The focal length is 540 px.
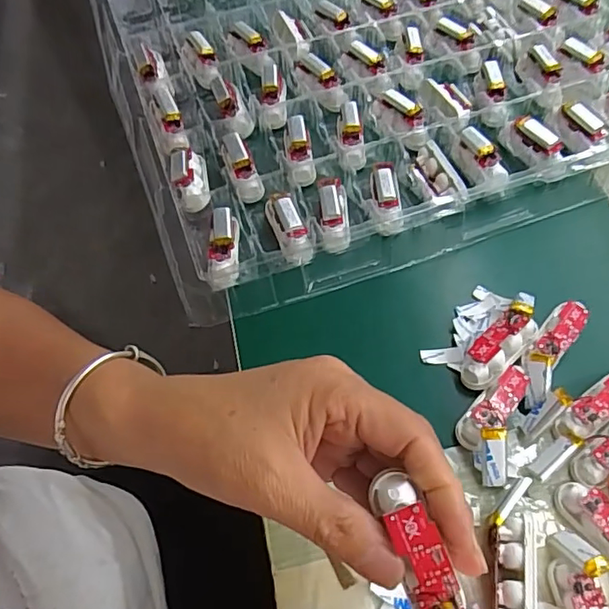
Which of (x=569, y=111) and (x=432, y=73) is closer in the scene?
(x=569, y=111)

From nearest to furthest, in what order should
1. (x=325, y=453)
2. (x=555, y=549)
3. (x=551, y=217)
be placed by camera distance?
1. (x=325, y=453)
2. (x=555, y=549)
3. (x=551, y=217)

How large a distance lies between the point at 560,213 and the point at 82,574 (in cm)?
42.2

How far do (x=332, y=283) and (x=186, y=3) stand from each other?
387 mm

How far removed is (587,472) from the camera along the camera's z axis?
295 mm

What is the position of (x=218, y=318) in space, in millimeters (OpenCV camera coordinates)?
(-58, 11, 373)

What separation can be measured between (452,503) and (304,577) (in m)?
0.130

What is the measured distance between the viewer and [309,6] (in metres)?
0.534

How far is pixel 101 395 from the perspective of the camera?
9.35 inches

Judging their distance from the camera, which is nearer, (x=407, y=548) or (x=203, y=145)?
(x=407, y=548)

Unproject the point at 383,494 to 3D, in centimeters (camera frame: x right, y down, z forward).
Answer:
(3.1, 7.4, 20.6)

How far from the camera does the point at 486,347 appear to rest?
329 millimetres

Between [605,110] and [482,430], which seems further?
[605,110]

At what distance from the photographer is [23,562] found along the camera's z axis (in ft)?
1.094

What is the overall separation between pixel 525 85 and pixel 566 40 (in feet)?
0.232

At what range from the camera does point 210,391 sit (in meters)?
0.221

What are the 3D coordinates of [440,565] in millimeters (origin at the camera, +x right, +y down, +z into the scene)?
(50, 96, 191)

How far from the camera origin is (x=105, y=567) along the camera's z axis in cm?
36.4

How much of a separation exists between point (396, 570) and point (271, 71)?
1.336ft

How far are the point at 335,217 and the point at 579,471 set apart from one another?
0.224 metres

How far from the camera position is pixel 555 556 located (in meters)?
0.280

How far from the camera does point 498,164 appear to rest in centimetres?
40.2

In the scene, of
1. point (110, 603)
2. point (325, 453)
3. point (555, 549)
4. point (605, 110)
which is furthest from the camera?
point (605, 110)
